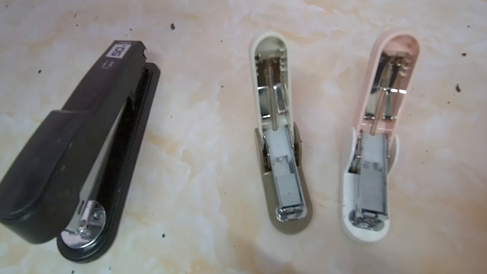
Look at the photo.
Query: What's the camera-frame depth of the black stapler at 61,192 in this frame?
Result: Roughly 12.9 cm.
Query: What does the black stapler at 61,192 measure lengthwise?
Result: 14.9 cm, roughly.
